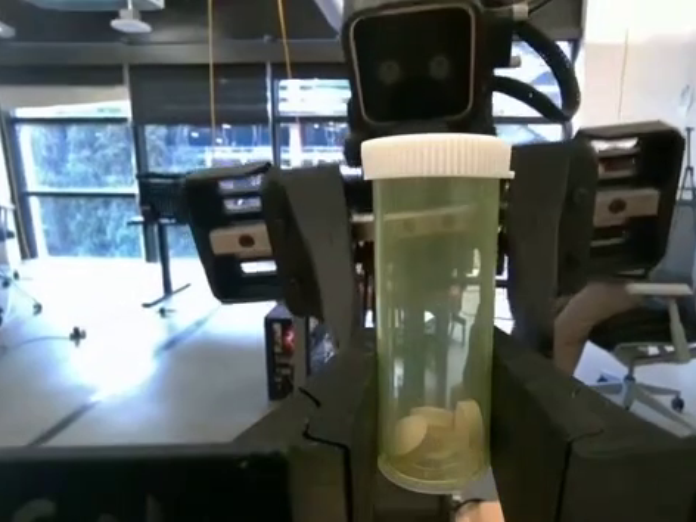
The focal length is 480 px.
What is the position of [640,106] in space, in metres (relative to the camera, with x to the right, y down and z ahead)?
(2.467, -1.300, 3.857)

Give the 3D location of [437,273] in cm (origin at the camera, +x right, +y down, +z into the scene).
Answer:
(1.6, 0.2, 8.3)

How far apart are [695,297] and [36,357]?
3826 mm

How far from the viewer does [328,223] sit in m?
0.151

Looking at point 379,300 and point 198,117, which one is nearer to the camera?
point 379,300

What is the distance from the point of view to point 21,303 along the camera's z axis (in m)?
4.124

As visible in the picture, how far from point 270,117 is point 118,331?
2263 mm

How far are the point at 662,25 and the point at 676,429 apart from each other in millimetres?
3276

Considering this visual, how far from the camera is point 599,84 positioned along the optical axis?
3922 mm

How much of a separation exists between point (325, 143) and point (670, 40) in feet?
9.874

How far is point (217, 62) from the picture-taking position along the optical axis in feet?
14.724

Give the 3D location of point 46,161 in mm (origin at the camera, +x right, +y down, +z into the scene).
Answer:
(-3027, -1001, 4990)

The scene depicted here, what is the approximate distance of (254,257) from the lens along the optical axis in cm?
19.0

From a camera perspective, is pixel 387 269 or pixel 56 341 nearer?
pixel 387 269

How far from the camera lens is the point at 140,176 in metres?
4.279

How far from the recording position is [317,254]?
0.149 m

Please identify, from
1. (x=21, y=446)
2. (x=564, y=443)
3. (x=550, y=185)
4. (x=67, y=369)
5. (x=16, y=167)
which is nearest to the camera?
(x=564, y=443)

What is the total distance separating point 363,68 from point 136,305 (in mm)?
4523

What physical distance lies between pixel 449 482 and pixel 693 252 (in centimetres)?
241.4

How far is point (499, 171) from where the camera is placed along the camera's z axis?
0.271 feet

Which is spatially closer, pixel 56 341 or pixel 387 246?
pixel 387 246

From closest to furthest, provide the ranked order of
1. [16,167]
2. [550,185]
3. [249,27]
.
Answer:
1. [550,185]
2. [249,27]
3. [16,167]

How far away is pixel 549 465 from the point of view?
6.3cm
